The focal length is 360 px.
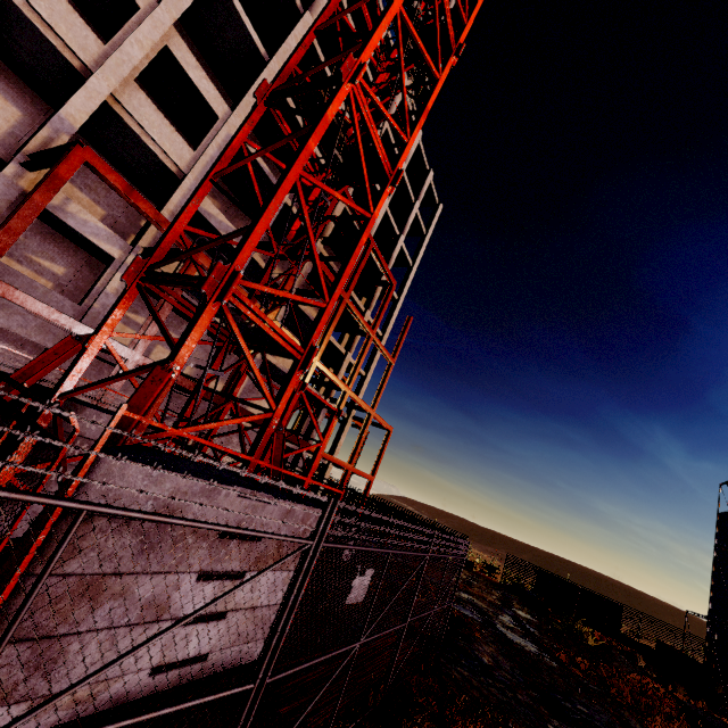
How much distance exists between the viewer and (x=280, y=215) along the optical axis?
22125 mm

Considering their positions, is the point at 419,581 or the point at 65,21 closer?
the point at 419,581

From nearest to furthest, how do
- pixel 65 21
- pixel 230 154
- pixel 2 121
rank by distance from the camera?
pixel 230 154 → pixel 65 21 → pixel 2 121

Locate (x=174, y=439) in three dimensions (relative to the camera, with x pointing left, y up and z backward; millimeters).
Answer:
(4028, -1609, -7742)

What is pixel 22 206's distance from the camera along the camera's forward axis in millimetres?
8594

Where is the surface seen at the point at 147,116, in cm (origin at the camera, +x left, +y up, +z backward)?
(831, 949, -1396)

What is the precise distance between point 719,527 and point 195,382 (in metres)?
38.3

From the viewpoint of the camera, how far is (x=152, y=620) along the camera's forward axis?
12.9ft

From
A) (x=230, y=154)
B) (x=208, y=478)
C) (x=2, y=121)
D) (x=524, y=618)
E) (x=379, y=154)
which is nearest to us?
(x=208, y=478)

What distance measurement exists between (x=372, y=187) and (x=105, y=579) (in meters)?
29.4

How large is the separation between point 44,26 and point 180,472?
1588 centimetres

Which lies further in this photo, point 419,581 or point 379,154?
point 379,154

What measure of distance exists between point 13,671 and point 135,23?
18712 mm

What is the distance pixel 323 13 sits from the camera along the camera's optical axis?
905 centimetres

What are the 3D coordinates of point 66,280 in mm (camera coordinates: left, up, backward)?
(13113, 3686, -16047)

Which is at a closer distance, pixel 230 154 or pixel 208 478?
pixel 208 478

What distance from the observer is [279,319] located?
70.6 ft

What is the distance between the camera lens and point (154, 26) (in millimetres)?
13461

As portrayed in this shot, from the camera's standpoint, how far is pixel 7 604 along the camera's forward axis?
2836mm

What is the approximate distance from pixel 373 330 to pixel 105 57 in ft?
55.2

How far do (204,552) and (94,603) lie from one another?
1.13 meters

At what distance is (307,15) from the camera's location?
62.8 feet

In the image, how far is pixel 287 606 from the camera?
10.2 feet
